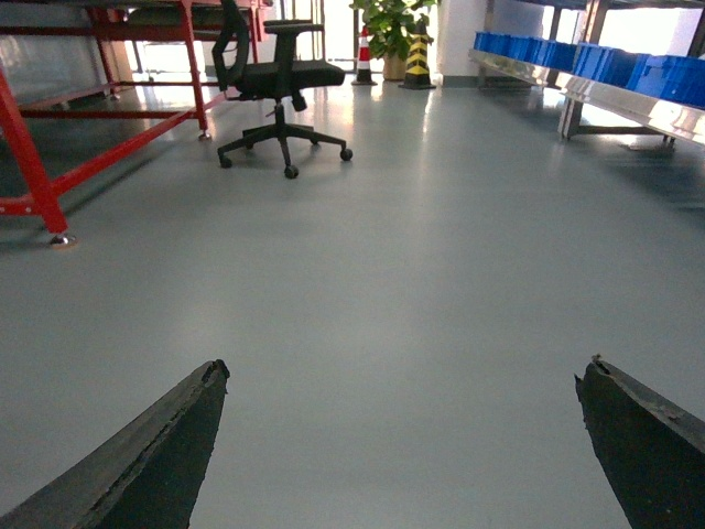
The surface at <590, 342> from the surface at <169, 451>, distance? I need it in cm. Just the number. 110.1
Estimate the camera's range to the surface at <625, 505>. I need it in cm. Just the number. 8.6
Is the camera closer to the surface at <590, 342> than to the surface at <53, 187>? yes
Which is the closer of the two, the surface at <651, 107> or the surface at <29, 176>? surface at <29, 176>
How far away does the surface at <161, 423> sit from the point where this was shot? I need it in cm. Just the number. 7.8
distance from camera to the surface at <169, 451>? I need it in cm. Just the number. 7.8
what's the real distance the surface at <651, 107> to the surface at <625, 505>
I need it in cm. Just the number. 198.6
